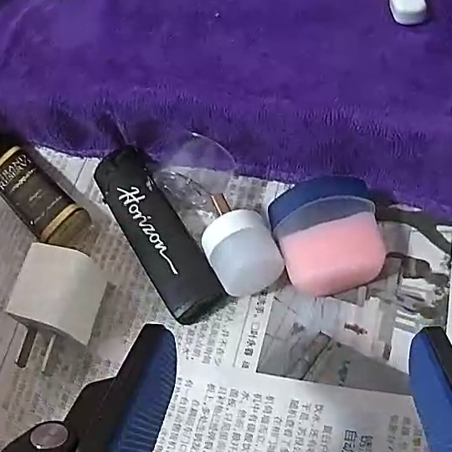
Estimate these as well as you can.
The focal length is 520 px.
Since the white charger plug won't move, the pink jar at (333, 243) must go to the left in the image to meet it.
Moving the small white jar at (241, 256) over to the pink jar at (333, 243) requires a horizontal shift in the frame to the right.
